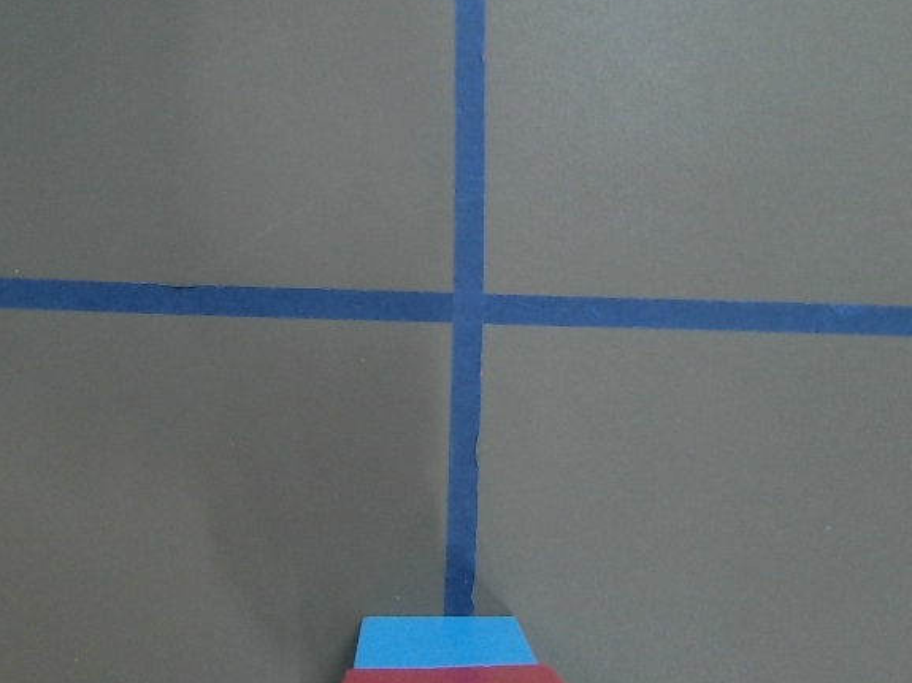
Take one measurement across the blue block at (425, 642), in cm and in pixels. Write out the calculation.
Actual size ≈ 4.9 cm
Edge pixels: (359, 642), (527, 642)
Apparent size = 527 - 359 = 168 px
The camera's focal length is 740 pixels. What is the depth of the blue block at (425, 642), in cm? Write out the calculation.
Depth = focal length × actual size / apparent size = 740 × 4.9 / 168 = 21.6 cm
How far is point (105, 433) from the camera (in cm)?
24.0
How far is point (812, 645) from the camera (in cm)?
24.1
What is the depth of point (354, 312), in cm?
24.1
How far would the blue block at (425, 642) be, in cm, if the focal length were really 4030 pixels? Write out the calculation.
Depth = focal length × actual size / apparent size = 4030 × 4.9 / 168 = 117.5 cm
